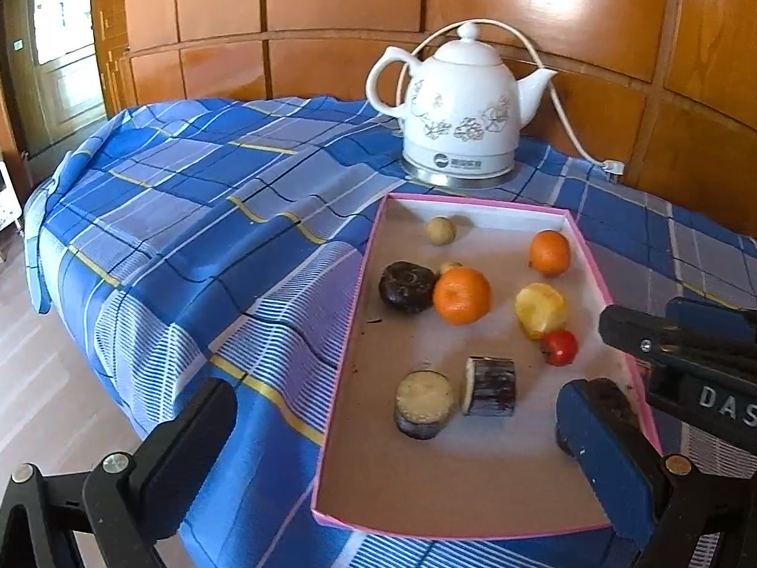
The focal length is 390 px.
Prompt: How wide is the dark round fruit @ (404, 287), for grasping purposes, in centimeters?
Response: Roughly 4.0cm

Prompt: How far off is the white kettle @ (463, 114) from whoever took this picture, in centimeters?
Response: Roughly 40.5cm

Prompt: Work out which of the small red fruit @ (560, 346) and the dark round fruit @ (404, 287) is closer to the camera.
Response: The small red fruit

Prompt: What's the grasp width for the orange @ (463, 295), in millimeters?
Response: Roughly 41mm

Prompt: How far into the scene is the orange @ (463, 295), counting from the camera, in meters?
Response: Roughly 0.261m

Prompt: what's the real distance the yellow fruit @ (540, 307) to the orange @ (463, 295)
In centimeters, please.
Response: Roughly 6.0cm

